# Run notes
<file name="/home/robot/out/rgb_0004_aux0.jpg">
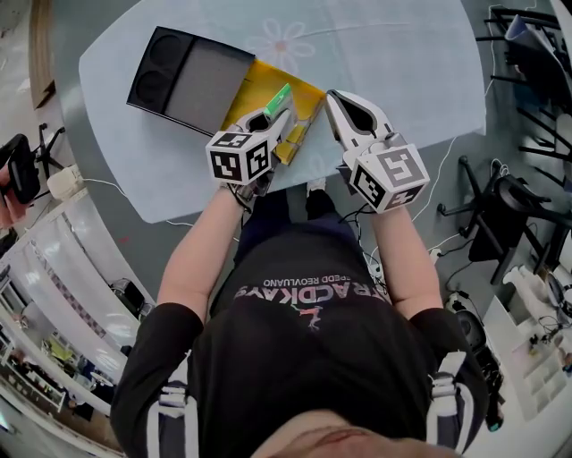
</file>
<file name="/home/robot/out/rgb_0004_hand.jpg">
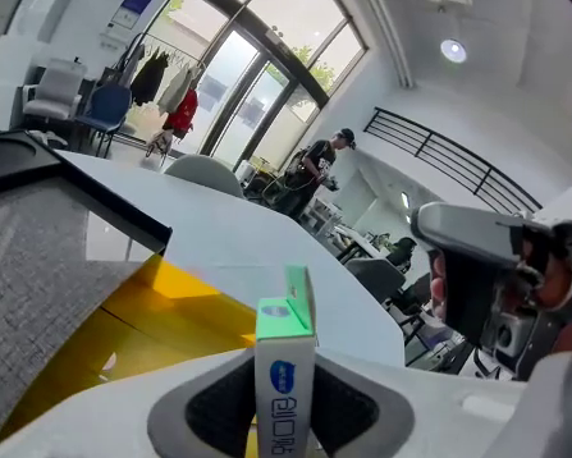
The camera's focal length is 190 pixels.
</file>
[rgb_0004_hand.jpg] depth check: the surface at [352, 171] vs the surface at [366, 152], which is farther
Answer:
The surface at [352, 171] lies farther out.
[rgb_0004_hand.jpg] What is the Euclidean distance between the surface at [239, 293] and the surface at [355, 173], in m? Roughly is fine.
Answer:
My estimate is 6.2 m.
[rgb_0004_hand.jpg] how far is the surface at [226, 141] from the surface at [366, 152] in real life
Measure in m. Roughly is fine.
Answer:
About 3.4 m, straight-line.
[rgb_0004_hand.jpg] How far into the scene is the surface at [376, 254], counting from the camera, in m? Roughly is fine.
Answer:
Its depth is about 1.7 m.
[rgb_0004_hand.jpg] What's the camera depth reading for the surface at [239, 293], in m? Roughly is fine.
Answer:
Close to 0.3 m.
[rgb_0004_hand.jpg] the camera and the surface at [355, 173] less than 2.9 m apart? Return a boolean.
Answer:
False
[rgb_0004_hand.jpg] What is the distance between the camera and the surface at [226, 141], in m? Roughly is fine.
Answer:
Roughly 3.5 m from the viewpoint.
